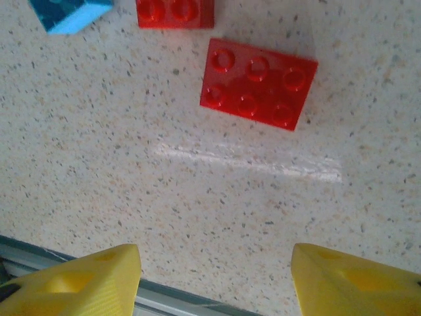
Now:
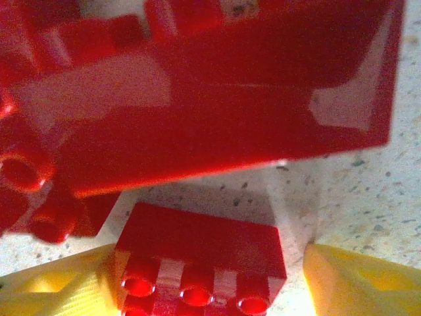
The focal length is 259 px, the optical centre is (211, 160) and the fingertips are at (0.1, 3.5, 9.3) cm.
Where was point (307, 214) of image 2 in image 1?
[339, 46]
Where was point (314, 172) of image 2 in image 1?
[344, 3]
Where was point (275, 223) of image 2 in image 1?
[315, 55]
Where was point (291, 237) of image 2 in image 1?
[326, 69]
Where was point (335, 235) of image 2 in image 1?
[360, 67]
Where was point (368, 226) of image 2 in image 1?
[387, 56]
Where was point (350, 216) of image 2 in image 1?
[372, 45]
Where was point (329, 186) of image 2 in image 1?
[356, 16]
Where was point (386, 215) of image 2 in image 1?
[401, 44]
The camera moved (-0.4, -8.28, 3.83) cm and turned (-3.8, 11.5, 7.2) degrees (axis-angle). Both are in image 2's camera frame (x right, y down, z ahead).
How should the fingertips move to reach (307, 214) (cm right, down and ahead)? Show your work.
Match in image 1: (339, 46)
Lens distortion: small
Without the rotation = (339, 46) rotated by (3.8, -11.5, -7.2) degrees = (267, 22)
Parallax in y = 22 − 214 = -192 px
Pixels from centre = 22 − 160 = -138 px
Depth = (focal length × move down − pixels from centre × move ahead) / parallax = (259 × (-8.28) − (-138) × 3.83) / (-192) = (-2144.52 − (-528.54)) / (-192) = -1615.98 / (-192) = 8.4 cm
Right of the camera = (x − centre x) × depth / focal length = (307 − 211) × 8.4 / 259 = 3.1 cm
Down from the camera = (y − centre y) × depth / focal length = (214 − 160) × 8.4 / 259 = 1.8 cm
Offset = (right, down, depth) − fingertips = (3.1, 1.8, 8.4) − (0.1, 3.5, 9.3) = (3.0, -1.7, -0.9) cm
Between the fingers? no
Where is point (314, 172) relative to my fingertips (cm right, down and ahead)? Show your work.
Match in image 1: (344, 3)
Lens distortion: small
Without the rotation = (344, 3) rotated by (3.8, -11.5, -7.2) degrees = (268, -21)
Parallax in y = -21 − 172 = -193 px
Pixels from centre = -21 − 160 = -181 px
Depth = (focal length × move down − pixels from centre × move ahead) / parallax = (259 × (-8.28) − (-181) × 3.83) / (-193) = (-2144.52 − (-693.23)) / (-193) = -1451.29 / (-193) = 7.5 cm
Right of the camera = (x − centre x) × depth / focal length = (314 − 211) × 7.5 / 259 = 3.0 cm
Down from the camera = (y − centre y) × depth / focal length = (172 − 160) × 7.5 / 259 = 0.3 cm
Offset = (right, down, depth) − fingertips = (3.0, 0.3, 7.5) − (0.1, 3.5, 9.3) = (2.9, -3.2, -1.8) cm
Between the fingers? no
